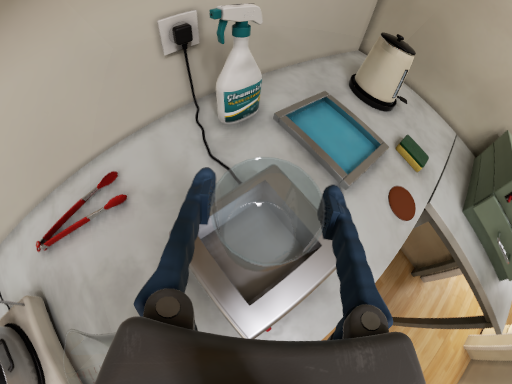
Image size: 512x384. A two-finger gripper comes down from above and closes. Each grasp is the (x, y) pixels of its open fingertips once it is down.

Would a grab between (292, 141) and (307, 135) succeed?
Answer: Yes

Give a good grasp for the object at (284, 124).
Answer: [[366, 153], [381, 161]]

